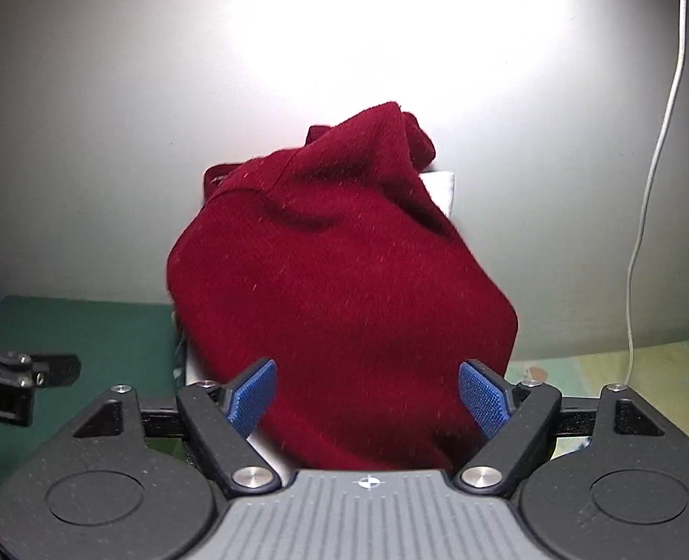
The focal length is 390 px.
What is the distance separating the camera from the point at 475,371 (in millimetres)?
123

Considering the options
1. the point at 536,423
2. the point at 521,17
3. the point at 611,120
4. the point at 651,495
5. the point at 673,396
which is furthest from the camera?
the point at 673,396

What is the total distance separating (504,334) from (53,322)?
637mm

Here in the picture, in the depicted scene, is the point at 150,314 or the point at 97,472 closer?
the point at 97,472

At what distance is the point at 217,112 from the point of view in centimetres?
39.9

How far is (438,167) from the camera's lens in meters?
0.44

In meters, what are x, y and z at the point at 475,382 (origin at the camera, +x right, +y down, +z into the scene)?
(0.042, 0.034, 0.119)

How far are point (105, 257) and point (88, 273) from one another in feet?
0.18

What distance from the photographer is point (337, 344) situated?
0.27 meters

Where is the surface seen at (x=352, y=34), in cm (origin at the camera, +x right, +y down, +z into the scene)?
(0.4, -25.7, 35.3)

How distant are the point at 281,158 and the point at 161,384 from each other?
302mm

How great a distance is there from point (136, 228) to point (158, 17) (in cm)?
28.2

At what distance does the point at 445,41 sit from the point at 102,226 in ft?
1.66

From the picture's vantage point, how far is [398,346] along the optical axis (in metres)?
0.28

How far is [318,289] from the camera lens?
0.28 m

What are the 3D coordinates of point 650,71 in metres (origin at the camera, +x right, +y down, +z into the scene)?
(0.399, -0.275, 0.340)

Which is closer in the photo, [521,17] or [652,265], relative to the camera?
[521,17]

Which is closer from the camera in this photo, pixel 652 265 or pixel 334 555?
pixel 334 555

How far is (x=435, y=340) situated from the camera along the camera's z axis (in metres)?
0.29

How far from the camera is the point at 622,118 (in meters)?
0.38

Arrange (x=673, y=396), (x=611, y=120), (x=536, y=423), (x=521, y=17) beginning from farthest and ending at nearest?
(x=673, y=396) → (x=611, y=120) → (x=521, y=17) → (x=536, y=423)

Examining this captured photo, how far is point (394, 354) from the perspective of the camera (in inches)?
10.87

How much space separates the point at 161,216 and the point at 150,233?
3.4cm
